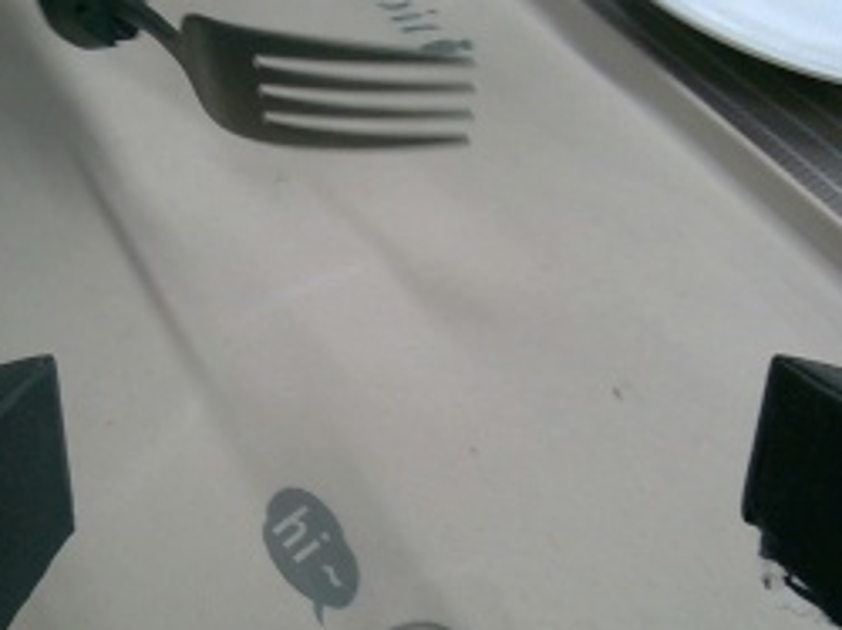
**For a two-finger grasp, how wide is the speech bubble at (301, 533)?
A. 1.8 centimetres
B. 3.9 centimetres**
A.

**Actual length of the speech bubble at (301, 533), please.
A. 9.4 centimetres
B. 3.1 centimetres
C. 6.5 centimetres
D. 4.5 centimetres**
B.

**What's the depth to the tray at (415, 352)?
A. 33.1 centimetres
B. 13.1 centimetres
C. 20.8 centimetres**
C.

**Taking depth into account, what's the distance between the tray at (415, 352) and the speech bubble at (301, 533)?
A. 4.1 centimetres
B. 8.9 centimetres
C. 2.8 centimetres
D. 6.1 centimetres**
D.

